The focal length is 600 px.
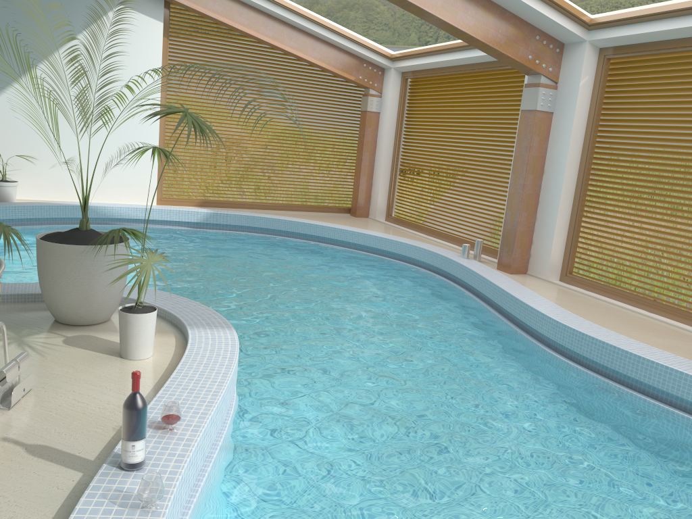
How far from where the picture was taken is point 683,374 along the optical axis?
4643 millimetres

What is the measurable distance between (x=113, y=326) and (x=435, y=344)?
2898mm

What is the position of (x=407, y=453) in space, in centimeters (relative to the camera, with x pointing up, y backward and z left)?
(-118, -364, -38)

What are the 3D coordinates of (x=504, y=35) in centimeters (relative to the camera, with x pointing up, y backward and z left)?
(274, -733, -194)

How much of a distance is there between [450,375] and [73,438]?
3007mm

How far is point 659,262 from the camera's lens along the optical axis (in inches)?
274

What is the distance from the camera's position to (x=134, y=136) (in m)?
10.8

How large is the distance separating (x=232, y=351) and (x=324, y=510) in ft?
4.65

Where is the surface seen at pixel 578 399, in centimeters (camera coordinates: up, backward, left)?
(-111, -476, -185)

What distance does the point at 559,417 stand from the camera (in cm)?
439

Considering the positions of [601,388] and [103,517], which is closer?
[103,517]

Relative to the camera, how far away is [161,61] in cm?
1071

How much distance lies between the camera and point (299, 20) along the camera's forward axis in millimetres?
10907

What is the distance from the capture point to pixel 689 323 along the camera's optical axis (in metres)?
6.37

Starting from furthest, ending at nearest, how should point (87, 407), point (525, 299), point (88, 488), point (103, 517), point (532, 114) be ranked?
point (532, 114)
point (525, 299)
point (87, 407)
point (88, 488)
point (103, 517)

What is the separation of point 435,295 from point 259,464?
183 inches

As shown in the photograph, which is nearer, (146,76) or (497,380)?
(497,380)

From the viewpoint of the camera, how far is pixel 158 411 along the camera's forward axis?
314 cm

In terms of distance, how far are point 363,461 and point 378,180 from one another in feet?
30.5

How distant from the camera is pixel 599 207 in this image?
25.4 feet

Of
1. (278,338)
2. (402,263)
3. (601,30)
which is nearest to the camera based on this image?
(278,338)

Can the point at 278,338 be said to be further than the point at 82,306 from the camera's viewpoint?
Yes

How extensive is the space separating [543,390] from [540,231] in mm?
3689
